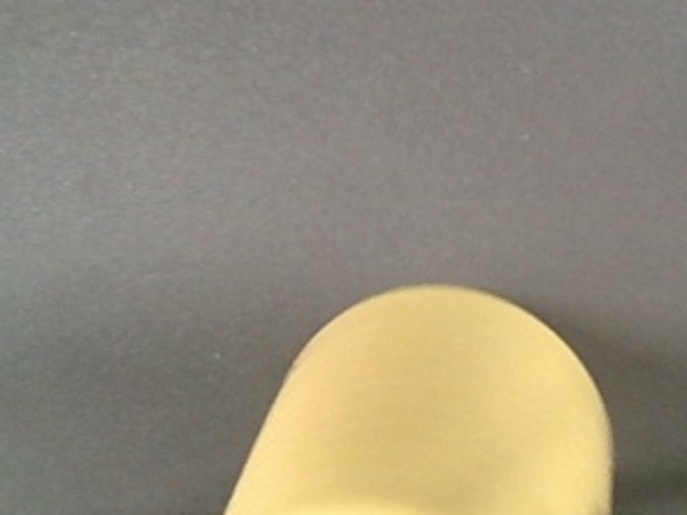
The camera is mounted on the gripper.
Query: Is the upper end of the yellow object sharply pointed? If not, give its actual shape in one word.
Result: Rounded
Query: Find the depth of the surface at (x=286, y=372).
Result: The surface at (x=286, y=372) lies at roughly 19.2 cm from the camera.
Query: What is the depth value of the yellow cup at (x=425, y=434)?
Result: The range from the camera to the yellow cup at (x=425, y=434) is 13.5 cm.
Query: Judging from the image, how far is the surface at (x=1, y=70) from the yellow cup at (x=425, y=434)?
Result: The direct distance between the surface at (x=1, y=70) and the yellow cup at (x=425, y=434) works out to 11.7 cm.
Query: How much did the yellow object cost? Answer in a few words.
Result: Can't tell from the photo
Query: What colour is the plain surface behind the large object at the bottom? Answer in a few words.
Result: Dark grey
